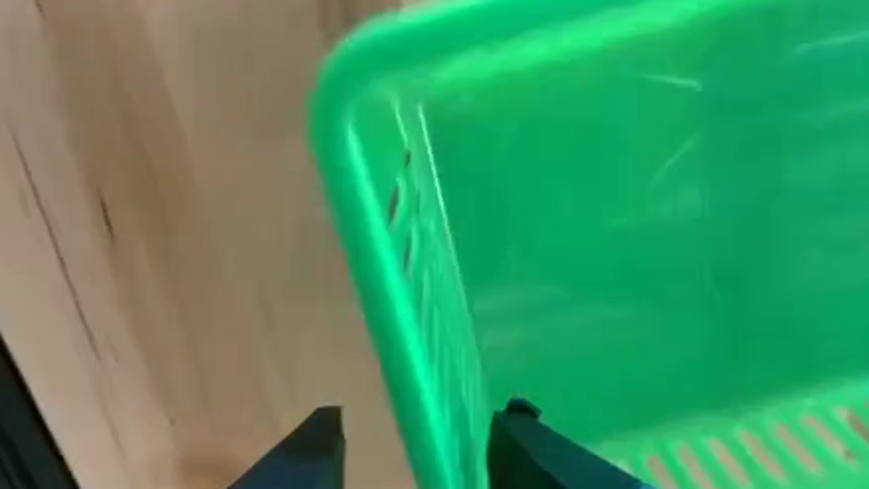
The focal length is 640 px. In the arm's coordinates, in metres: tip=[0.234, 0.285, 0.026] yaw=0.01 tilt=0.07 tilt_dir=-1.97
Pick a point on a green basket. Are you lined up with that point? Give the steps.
Green basket: at (666, 262)
Spot straight below the gripper: (412, 345)
Offset right in the picture ~ 0.053 m
Offset up in the picture ~ 0.018 m
Picture right, in the arm's axes = (cos(yaw), sin(yaw)) = (cos(0.01), sin(0.01)) = (1.000, 0.010)
Picture up, in the arm's axes = (-sin(yaw), cos(yaw)) = (-0.010, 1.000)
Move = offset right * picture right + offset up * picture up = 0.053 * (1.000, 0.010) + 0.018 * (-0.010, 1.000) = (0.053, 0.019) m
Target = tip + move = (0.234, 0.285) + (0.053, 0.019) = (0.287, 0.304) m
Distance to move = sqrt(0.053**2 + 0.019**2) = 0.056 m
Lined up (within 0.02 m)? 0.056 >= 0.02, so no
